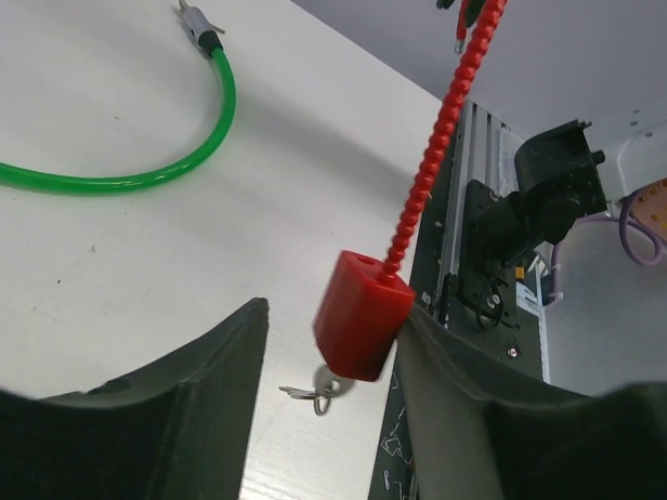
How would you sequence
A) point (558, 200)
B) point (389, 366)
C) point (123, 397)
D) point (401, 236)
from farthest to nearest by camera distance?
point (558, 200)
point (389, 366)
point (401, 236)
point (123, 397)

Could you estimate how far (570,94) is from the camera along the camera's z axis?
644mm

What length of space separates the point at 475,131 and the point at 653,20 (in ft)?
0.851

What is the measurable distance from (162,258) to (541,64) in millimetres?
613

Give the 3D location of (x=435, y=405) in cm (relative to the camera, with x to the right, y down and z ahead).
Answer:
(2.1, 3.2, 8.6)

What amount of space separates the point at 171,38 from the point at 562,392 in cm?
48.5

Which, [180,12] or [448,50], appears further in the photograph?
[448,50]

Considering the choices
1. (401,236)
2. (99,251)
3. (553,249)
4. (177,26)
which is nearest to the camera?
(401,236)

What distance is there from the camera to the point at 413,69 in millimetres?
677

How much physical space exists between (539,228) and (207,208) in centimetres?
30.5

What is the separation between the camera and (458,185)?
21.17 inches

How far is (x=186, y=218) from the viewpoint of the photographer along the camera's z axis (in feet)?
1.079

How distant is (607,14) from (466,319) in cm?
48.2

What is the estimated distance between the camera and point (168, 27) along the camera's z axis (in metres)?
0.443

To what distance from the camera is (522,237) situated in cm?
42.7

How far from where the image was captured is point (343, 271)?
0.130 meters

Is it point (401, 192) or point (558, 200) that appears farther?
point (401, 192)

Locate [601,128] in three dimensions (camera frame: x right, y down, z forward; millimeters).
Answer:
(242, -110, 373)

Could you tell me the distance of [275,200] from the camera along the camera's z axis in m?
0.380

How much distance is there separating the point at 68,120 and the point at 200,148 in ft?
0.326

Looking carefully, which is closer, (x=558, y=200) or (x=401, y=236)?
(x=401, y=236)

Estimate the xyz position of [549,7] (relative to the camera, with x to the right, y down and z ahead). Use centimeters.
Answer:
(29.8, -33.5, 57.1)

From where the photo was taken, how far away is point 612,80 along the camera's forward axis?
61.5 centimetres
